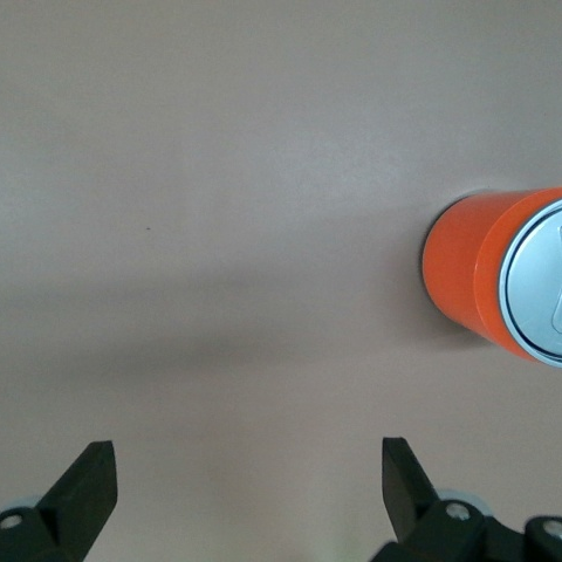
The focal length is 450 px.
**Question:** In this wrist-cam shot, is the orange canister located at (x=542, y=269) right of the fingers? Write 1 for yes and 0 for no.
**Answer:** 1

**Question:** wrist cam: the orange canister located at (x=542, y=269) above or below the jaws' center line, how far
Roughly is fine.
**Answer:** 42 mm up

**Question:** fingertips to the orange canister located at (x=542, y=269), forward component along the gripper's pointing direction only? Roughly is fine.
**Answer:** 253 mm

